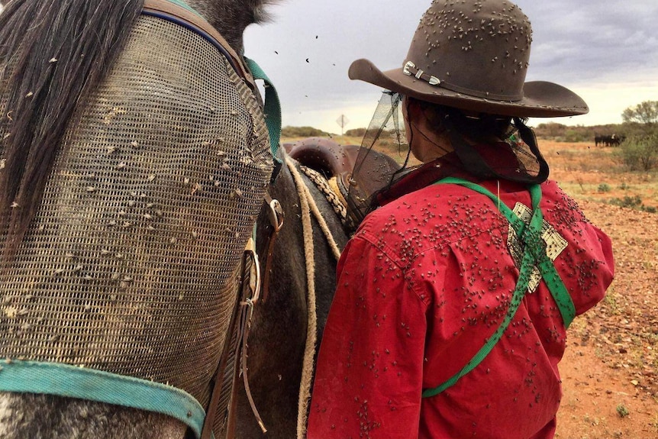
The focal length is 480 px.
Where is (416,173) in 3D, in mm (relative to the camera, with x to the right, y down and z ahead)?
(298, -156, 1643)

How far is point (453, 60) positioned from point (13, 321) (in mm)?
1381

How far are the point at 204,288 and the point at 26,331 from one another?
333mm

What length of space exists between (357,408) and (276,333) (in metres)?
0.52

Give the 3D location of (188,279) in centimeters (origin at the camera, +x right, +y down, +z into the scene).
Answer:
(-30, 13, 102)

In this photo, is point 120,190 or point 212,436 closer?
point 120,190

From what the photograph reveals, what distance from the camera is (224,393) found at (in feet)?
4.45

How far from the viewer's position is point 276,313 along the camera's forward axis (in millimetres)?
1791

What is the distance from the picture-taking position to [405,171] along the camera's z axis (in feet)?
6.64

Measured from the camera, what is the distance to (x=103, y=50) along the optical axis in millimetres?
1089

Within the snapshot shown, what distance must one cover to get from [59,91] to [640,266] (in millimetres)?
9279

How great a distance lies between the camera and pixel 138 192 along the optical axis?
958 millimetres

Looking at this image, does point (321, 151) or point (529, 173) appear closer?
point (529, 173)

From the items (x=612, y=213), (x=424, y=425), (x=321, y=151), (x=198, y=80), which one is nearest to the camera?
(x=198, y=80)

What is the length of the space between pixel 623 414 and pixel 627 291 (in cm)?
314

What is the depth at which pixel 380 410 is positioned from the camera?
1.33 meters

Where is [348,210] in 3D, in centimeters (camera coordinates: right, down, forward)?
(9, -4, 223)

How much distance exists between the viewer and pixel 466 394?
1378mm

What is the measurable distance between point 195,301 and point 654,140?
919 inches

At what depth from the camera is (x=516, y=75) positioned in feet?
5.27

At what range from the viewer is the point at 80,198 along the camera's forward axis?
0.93 m

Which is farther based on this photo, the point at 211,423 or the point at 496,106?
the point at 496,106

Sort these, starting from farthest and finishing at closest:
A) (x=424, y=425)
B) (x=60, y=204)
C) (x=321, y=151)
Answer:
(x=321, y=151) > (x=424, y=425) > (x=60, y=204)
